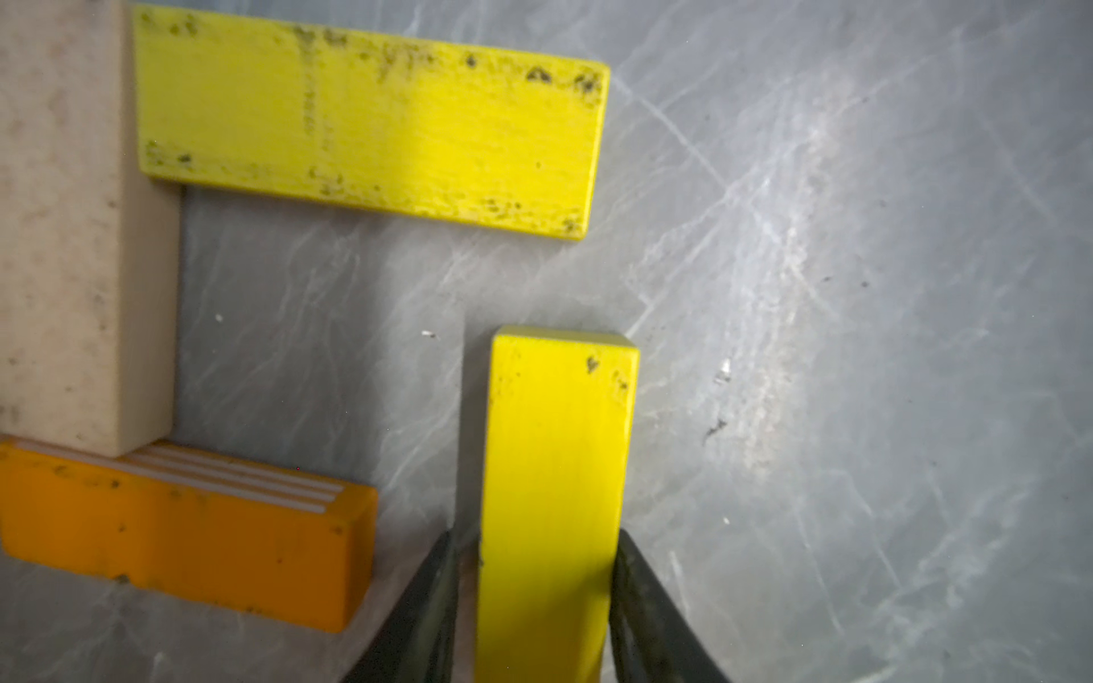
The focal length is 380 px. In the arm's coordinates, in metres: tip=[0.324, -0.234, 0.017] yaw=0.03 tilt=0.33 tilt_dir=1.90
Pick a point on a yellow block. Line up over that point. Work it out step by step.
Yellow block: pixel (557, 473)
Spot straight below the gripper: (535, 552)
Gap right in the picture: about 0.006 m
Gap up in the picture: about 0.027 m
Picture right, in the arm's axes = (cos(yaw), sin(yaw)) = (cos(0.03), sin(0.03)) = (1.000, 0.030)
Picture up, in the arm's axes = (-sin(yaw), cos(yaw)) = (-0.030, 1.000)
Move = gap right * picture right + gap up * picture up = 0.006 * (1.000, 0.030) + 0.027 * (-0.030, 1.000) = (0.005, 0.027) m
Goal = tip + move = (0.324, -0.234) + (0.005, 0.027) = (0.329, -0.207) m
Length of the move = sqrt(0.005^2 + 0.027^2) = 0.027 m
Lined up before moving (within 0.02 m)? 0.027 >= 0.02, so no
